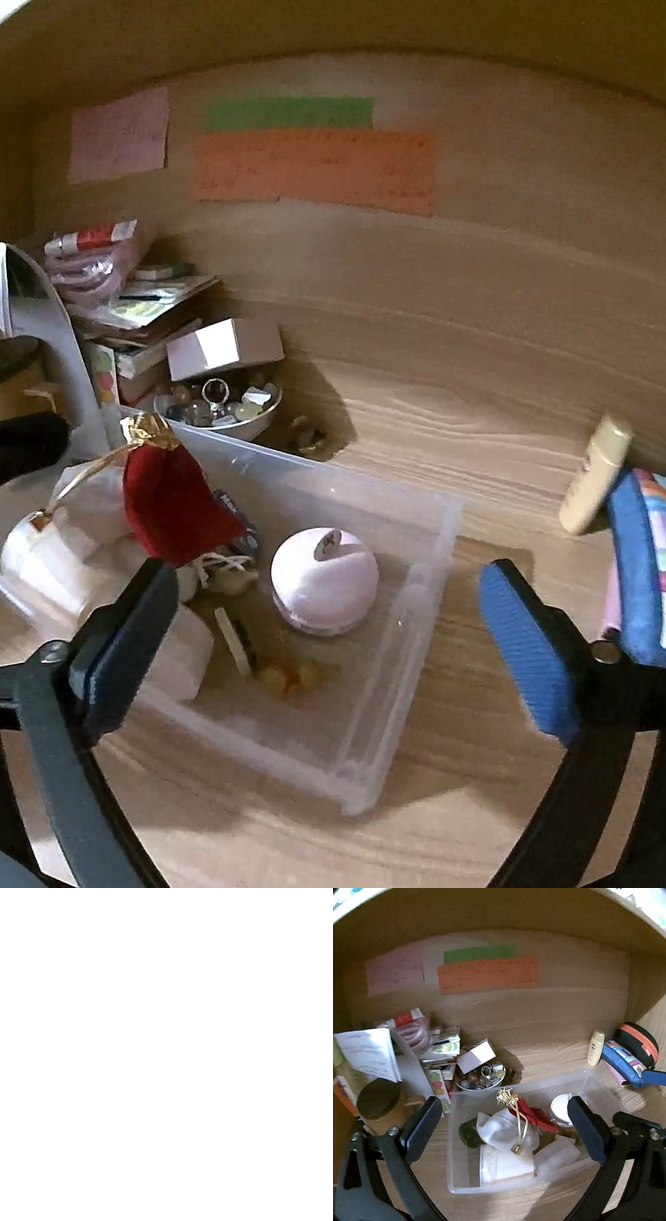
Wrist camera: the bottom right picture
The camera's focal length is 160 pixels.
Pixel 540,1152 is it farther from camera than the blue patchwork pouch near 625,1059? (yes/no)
No
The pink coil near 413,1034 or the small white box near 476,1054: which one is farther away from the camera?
The small white box
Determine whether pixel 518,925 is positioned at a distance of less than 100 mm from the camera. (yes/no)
No
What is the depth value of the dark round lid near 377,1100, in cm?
Approximately 17.5 cm
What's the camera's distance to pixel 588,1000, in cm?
Approximately 34.3 cm
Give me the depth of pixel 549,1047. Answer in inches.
Approximately 15.5 in
